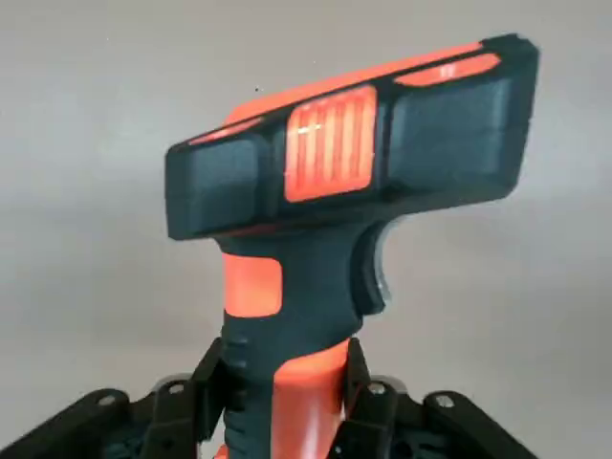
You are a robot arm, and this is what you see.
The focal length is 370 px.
<question>Depth estimate for the orange-black scanner at pixel (344, 183), please. I need it in meters.</question>
<answer>0.090</answer>
<question>Guess how far point (52, 52) is from the lens. I need it in meters.</question>
<answer>0.410</answer>
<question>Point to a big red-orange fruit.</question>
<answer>not visible</answer>
<question>What's the camera's distance to point (460, 315)? I need it in meters.</question>
<answer>0.444</answer>
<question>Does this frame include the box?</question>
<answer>no</answer>
